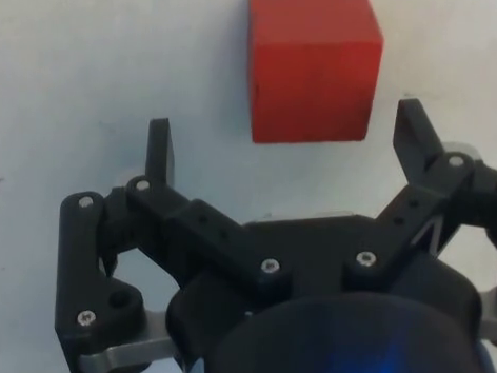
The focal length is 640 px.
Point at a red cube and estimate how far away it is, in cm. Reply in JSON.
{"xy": [315, 54], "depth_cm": 24.8}
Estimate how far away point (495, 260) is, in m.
0.40
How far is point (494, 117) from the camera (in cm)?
32.9
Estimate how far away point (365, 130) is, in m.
0.27
